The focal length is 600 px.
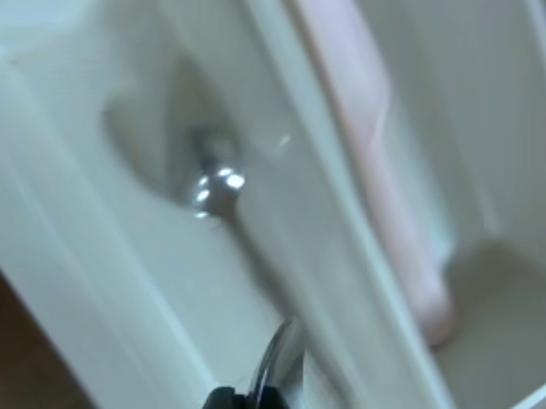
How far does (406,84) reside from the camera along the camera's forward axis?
0.223m

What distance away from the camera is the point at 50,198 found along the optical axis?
7.61 inches

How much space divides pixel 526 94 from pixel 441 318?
0.098 meters

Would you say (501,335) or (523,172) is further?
(501,335)

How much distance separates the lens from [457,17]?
0.646 ft

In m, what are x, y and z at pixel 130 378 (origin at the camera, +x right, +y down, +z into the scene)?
(-0.041, 0.050, 0.168)

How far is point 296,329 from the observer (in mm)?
235

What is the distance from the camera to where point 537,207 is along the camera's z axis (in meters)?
0.219

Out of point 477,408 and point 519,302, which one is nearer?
point 477,408

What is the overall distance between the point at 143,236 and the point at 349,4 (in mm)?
110

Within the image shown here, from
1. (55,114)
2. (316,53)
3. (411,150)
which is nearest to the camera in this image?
(55,114)

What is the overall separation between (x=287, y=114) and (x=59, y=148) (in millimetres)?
79

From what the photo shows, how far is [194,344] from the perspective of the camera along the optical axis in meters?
0.223

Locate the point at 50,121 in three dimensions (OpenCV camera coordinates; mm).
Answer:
(-72, -27, 190)

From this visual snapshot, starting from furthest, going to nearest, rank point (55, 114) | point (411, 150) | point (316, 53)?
1. point (411, 150)
2. point (316, 53)
3. point (55, 114)

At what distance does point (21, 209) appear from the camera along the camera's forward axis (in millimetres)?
151

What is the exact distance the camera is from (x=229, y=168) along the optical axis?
0.211 metres

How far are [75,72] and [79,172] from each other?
3.3 cm

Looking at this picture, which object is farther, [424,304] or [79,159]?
[424,304]

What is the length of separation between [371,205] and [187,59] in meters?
0.089

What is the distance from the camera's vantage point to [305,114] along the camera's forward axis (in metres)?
0.212

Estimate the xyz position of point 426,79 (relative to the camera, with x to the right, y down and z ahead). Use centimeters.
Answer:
(5.6, -4.6, 22.1)
